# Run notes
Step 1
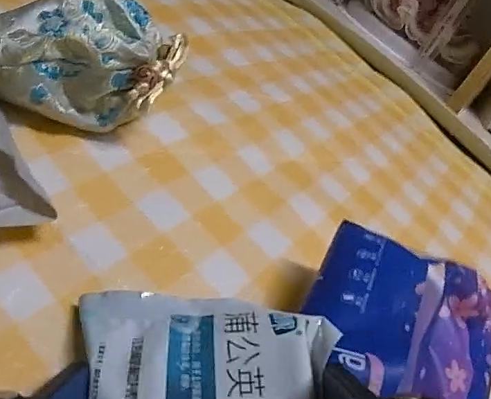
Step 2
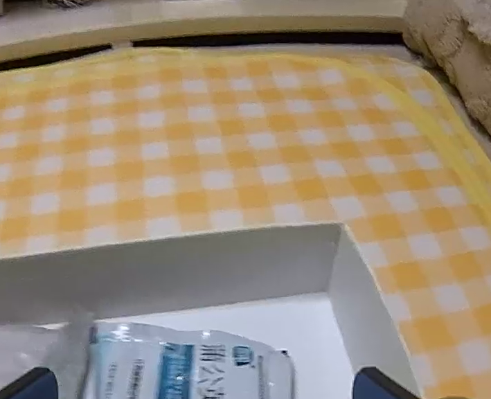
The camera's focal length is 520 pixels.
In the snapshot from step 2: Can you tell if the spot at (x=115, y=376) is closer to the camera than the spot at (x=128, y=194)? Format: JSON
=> {"value": true}
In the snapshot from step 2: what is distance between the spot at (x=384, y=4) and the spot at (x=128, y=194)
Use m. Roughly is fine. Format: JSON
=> {"value_m": 0.40}
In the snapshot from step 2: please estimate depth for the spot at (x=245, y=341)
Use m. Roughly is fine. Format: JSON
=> {"value_m": 0.24}
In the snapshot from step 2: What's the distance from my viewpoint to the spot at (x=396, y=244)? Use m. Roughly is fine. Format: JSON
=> {"value_m": 0.31}
